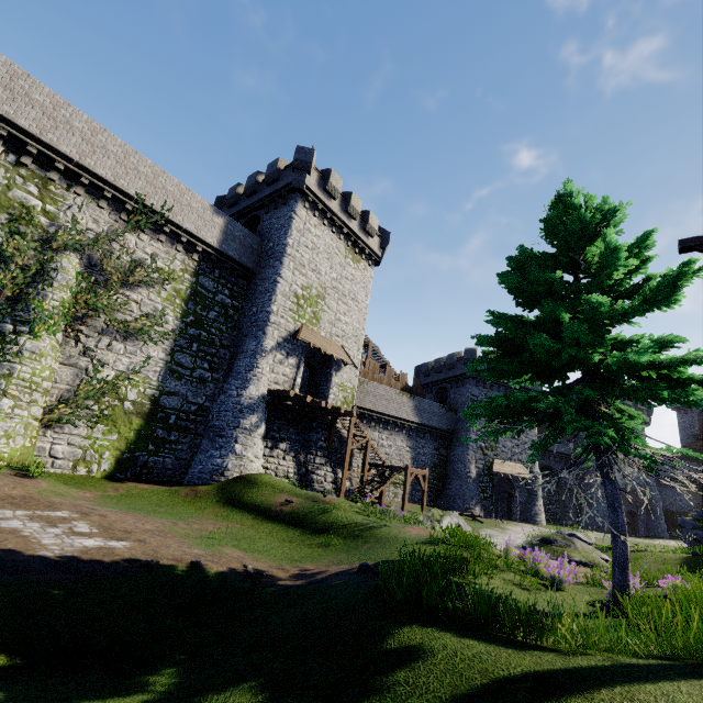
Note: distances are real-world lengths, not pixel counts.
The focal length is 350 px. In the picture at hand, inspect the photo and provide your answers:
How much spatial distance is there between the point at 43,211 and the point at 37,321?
5.27 m

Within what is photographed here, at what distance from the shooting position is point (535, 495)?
1475 inches

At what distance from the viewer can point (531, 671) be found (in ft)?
10.8

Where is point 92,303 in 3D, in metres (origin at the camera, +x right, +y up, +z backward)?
(-12.26, 2.26, -16.66)

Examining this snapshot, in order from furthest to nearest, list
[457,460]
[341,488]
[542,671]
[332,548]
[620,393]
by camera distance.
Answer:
[457,460], [341,488], [332,548], [620,393], [542,671]

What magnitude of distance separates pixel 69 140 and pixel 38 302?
7.90 m

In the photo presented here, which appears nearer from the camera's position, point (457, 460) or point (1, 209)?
point (1, 209)

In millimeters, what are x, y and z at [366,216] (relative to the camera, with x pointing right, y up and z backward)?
(1258, 11419, -29828)

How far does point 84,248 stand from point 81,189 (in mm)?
2855

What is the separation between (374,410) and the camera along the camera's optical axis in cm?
3169

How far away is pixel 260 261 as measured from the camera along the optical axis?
2428 cm

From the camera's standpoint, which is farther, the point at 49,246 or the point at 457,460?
the point at 457,460

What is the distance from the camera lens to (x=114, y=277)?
57.4ft

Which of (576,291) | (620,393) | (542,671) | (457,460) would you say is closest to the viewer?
(542,671)

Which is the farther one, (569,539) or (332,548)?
(569,539)

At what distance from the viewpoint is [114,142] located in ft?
58.6

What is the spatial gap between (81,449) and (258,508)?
8.78 m

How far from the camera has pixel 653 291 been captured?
7.80m

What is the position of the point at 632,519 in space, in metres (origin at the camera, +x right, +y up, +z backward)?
(34.66, -20.69, -43.41)

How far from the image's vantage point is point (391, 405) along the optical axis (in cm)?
3312

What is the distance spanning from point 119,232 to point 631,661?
2281 cm

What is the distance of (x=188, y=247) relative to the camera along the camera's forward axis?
69.0 feet

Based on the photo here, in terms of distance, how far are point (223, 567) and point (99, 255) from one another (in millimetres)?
16521
